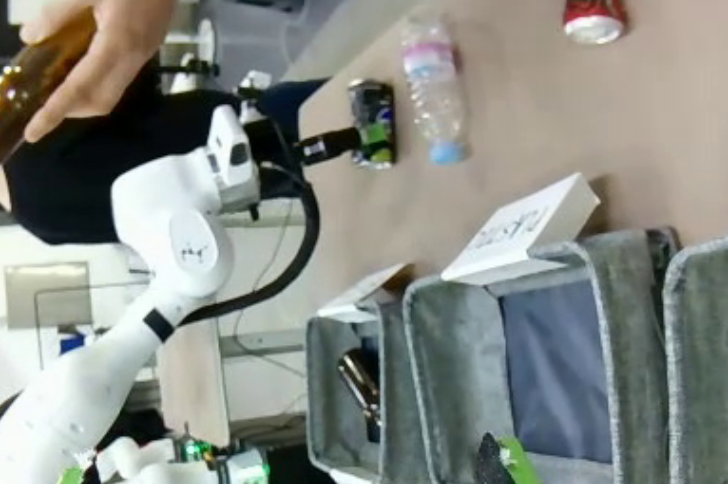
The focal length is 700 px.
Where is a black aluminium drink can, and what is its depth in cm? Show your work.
Pixel: (369, 95)
Edge pixels: (369, 79), (375, 168)
Apparent size = √((375 − 369)² + (168 − 79)²) = 89 px
Actual size ≈ 11.6 cm
Distance = focal length × actual size ÷ apparent size = 700 × 11.6 ÷ 89 = 91.2 cm
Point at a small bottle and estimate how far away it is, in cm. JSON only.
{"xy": [428, 52], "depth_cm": 71.1}
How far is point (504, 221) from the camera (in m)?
0.590
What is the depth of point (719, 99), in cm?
40.4
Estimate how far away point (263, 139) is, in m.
0.836
